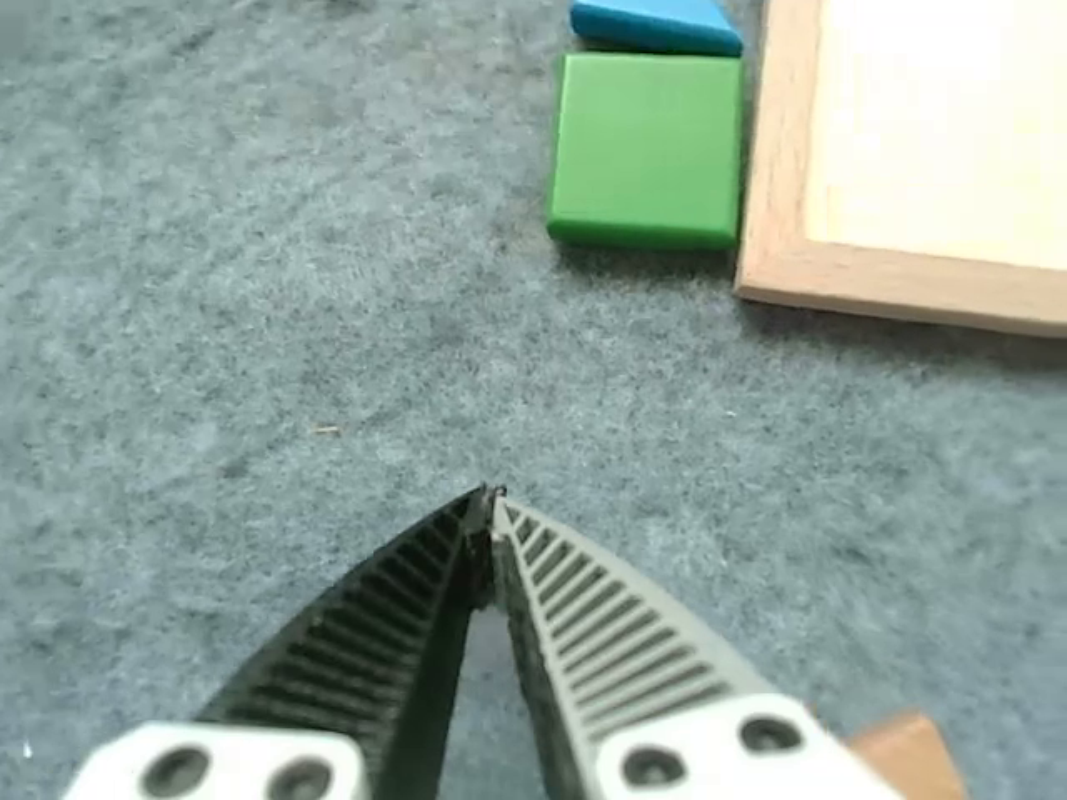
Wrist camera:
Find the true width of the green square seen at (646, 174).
Approximately 0.034 metres
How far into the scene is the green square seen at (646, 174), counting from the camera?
Approximately 0.139 metres
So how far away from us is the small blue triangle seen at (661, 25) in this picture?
Approximately 0.144 metres
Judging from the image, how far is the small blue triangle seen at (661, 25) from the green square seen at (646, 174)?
Approximately 0.030 metres
